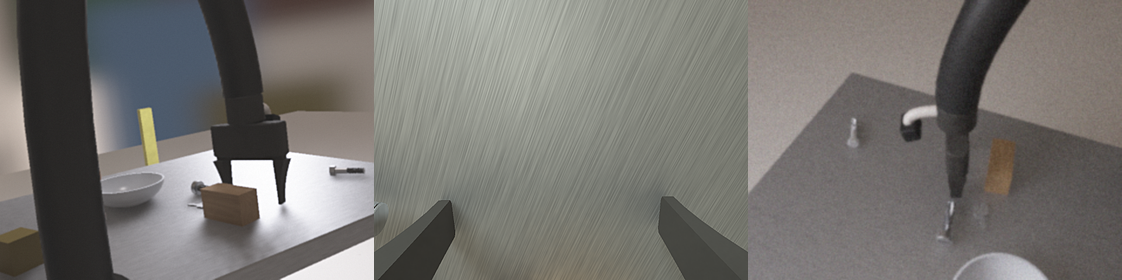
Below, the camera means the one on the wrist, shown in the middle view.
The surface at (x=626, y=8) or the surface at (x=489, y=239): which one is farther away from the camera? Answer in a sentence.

Between the surface at (x=626, y=8) and the surface at (x=489, y=239), the more distant from the lens is the surface at (x=489, y=239).

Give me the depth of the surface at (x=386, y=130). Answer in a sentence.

The picture puts the surface at (x=386, y=130) at a depth of 9.4 cm.

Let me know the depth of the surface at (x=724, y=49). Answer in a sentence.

Looking through the camera, the surface at (x=724, y=49) is about 9.0 cm away.

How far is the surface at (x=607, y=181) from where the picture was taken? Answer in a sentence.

The picture puts the surface at (x=607, y=181) at a depth of 10.3 cm.

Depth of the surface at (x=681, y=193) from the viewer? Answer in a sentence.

The range from the camera to the surface at (x=681, y=193) is 10.6 cm.

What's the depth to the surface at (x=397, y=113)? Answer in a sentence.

The surface at (x=397, y=113) is at a depth of 9.2 cm.

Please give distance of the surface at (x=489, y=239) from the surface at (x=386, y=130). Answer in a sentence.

As the crow flies, the surface at (x=489, y=239) to the surface at (x=386, y=130) is 5.7 cm.

